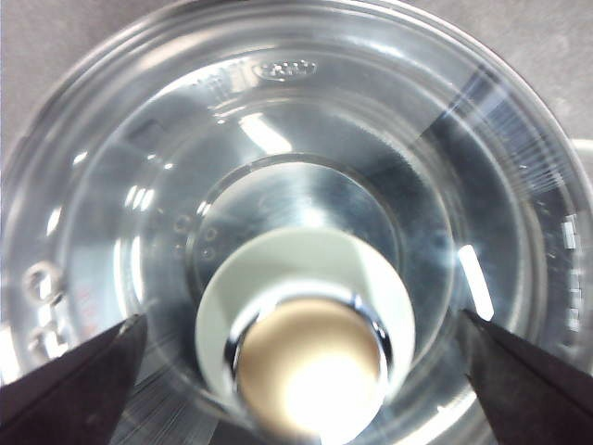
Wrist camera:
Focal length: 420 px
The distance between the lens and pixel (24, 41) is 11 in.
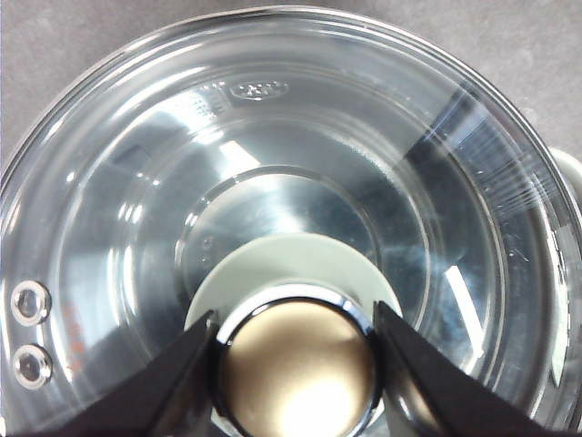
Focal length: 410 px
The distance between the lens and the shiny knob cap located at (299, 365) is 4 in.
